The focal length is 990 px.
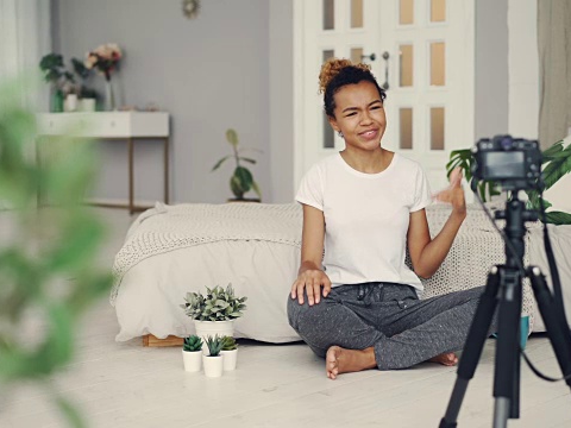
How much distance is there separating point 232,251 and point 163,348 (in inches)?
15.5

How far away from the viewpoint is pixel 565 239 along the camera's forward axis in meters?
3.37

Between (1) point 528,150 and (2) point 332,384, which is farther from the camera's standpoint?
(2) point 332,384

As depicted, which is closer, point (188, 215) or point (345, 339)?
point (345, 339)

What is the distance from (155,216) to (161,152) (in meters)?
4.49

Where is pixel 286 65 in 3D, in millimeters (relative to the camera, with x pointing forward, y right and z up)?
(6762, 4, 1010)

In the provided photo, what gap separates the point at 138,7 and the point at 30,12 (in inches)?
39.0

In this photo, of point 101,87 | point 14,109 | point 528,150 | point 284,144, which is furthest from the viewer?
point 101,87

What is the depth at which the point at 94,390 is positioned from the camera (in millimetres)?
2757

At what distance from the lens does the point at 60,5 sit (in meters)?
8.82

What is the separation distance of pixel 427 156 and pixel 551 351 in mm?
3237

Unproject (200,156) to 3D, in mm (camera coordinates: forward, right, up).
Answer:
(7899, -677, 459)

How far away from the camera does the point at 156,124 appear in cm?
789

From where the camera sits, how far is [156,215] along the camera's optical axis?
3.85 meters

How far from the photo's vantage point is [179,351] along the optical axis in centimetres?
324

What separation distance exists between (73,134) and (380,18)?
6.36 m

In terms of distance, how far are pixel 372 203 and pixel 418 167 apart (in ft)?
0.62

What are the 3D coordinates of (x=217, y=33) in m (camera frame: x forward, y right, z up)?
(7.72, -0.53, 1.40)

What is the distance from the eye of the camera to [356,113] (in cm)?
286

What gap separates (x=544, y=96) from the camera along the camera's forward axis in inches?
195

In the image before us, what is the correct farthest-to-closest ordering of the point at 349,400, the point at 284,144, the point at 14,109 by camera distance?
the point at 284,144
the point at 349,400
the point at 14,109

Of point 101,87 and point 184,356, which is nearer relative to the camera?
point 184,356

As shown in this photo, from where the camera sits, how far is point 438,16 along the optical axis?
6.22 m
